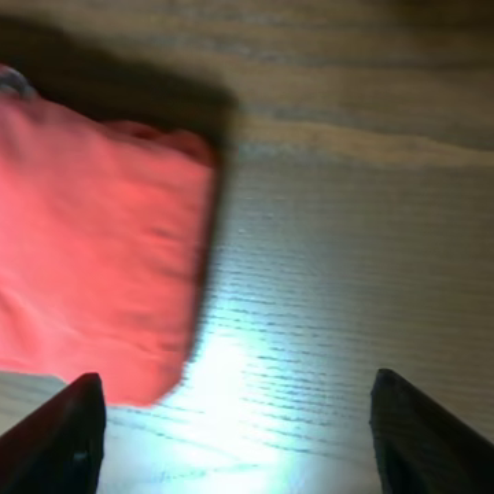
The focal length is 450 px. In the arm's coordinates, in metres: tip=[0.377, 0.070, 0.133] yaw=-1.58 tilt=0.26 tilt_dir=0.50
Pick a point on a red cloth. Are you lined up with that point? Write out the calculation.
Red cloth: pixel (2, 214)
Going straight down, the gripper lands at: (272, 257)
Offset right in the image ≈ -0.121 m
Offset up in the image ≈ 0.026 m
Image right, in the arm's axes = (cos(yaw), sin(yaw)) = (cos(-1.58), sin(-1.58)) = (-0.009, -1.000)
Image up, in the arm's axes = (-sin(yaw), cos(yaw)) = (1.000, -0.009)
Move = offset right × image right + offset up × image up = -0.121 × (-0.009, -1.000) + 0.026 × (1.000, -0.009) = (0.027, 0.121) m
New position = tip + move = (0.377, 0.070) + (0.027, 0.121) = (0.404, 0.191) m
Length of the move = √(0.027² + 0.121²) = 0.124 m
Lined up (within 0.02 m)? 0.124 ≥ 0.02, so no
